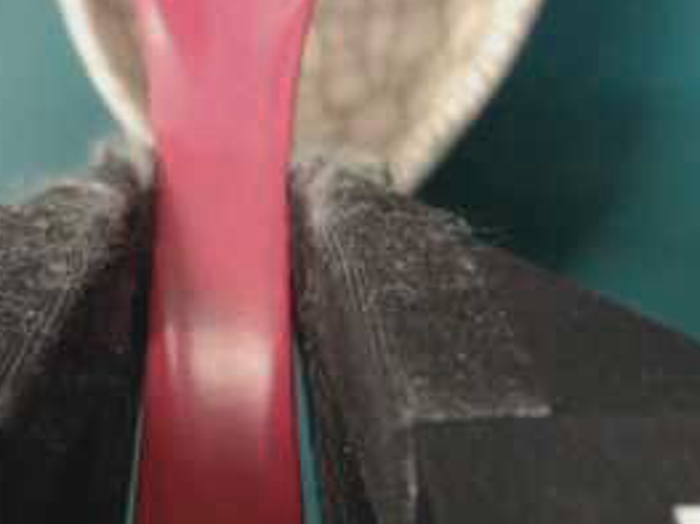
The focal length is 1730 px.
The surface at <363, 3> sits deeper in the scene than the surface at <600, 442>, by 4.8 inches.
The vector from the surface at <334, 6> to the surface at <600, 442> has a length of 5.1 inches.
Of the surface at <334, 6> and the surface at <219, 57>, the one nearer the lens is the surface at <219, 57>.
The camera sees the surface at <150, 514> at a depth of 6.1 inches.
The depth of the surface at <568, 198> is 8.5 inches.
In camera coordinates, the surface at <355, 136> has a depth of 8.0 inches.
